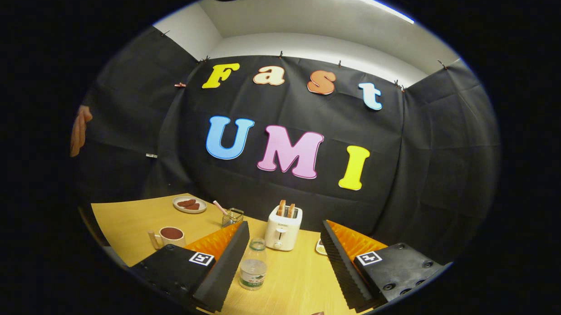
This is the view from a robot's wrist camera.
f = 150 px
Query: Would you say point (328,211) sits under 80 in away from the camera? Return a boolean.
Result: True
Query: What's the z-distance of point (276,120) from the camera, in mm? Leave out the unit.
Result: 881
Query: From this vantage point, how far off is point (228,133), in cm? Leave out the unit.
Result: 90.6
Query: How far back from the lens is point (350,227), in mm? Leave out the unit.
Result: 757
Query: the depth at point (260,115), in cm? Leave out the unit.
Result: 89.5
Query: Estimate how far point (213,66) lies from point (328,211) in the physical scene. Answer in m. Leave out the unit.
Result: 1.643
